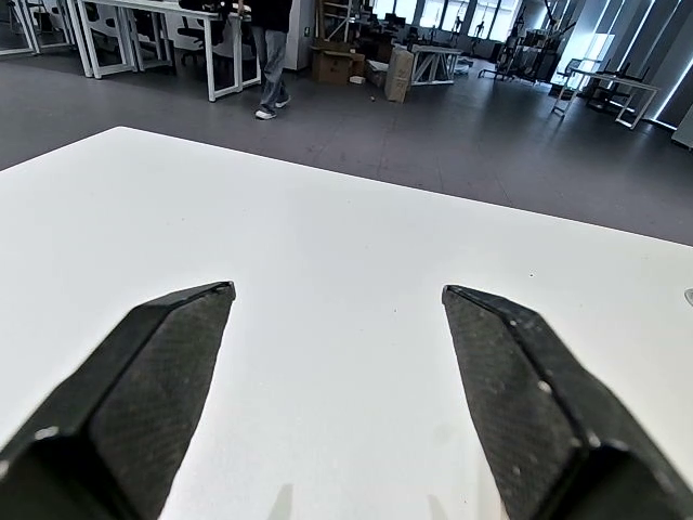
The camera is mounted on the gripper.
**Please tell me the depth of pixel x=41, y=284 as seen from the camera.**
~21.2 centimeters

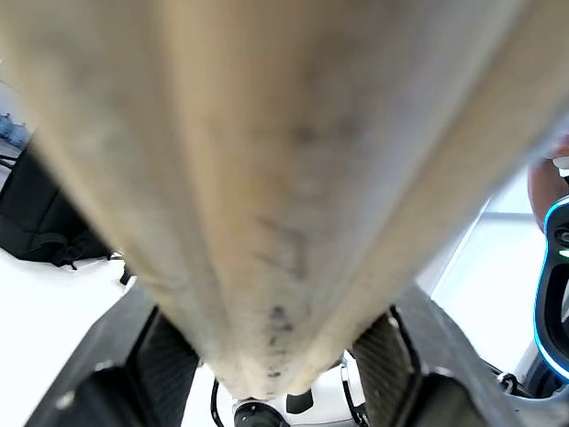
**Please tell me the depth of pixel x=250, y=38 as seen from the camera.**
~3.0 centimeters

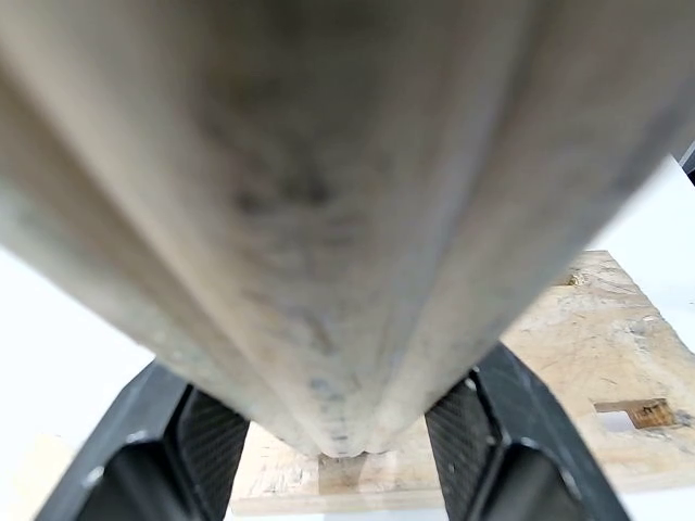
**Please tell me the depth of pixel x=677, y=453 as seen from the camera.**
~10.2 centimeters

